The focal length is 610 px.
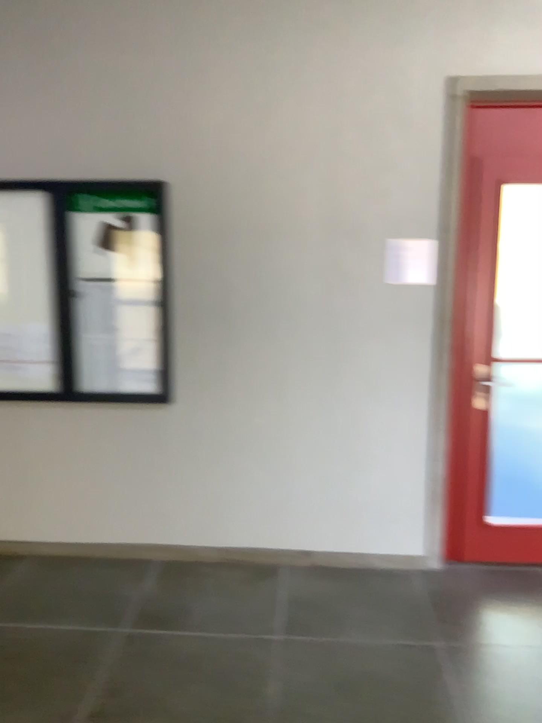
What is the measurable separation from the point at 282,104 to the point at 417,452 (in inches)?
73.9

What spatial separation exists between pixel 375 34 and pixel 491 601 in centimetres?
276

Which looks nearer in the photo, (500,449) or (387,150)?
(387,150)

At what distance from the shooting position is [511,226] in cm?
302

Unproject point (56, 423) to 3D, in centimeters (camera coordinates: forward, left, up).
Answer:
(330, 116, -38)

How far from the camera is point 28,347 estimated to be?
3234mm

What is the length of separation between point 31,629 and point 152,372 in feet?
4.29

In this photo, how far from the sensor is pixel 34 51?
3.02 m

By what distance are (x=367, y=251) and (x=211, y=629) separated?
190 centimetres

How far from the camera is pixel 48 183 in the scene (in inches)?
122

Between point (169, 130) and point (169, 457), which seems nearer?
point (169, 130)

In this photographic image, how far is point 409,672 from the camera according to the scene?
2393mm

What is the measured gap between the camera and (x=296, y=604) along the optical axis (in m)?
2.86

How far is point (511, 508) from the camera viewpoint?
3203 millimetres

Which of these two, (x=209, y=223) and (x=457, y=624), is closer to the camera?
(x=457, y=624)

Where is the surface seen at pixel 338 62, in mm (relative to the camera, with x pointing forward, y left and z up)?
(2920, -331, 1398)

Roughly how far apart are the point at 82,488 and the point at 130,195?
1.60 meters

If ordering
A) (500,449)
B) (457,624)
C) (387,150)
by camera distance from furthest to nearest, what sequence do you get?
(500,449)
(387,150)
(457,624)

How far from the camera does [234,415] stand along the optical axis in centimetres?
321

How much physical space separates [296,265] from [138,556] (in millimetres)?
1773

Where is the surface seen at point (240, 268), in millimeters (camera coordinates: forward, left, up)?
(3102, 152, 434)

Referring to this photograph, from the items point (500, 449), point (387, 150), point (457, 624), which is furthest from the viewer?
point (500, 449)

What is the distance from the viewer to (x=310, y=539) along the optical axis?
328 centimetres
